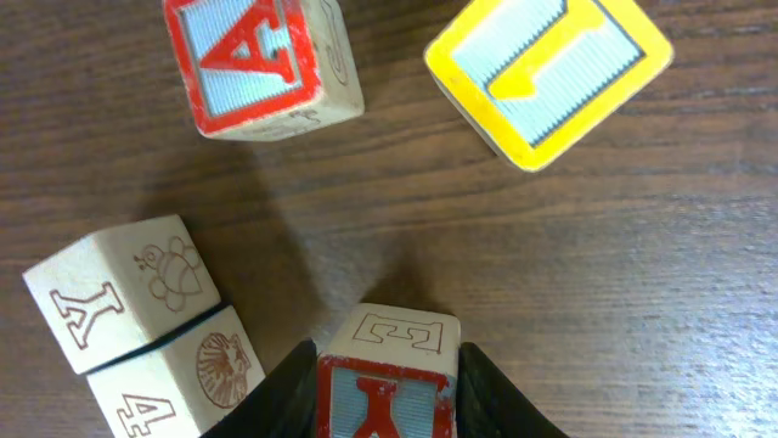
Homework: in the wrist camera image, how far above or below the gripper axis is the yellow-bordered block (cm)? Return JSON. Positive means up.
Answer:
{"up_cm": 6.7}
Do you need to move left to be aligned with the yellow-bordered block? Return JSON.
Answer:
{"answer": false}
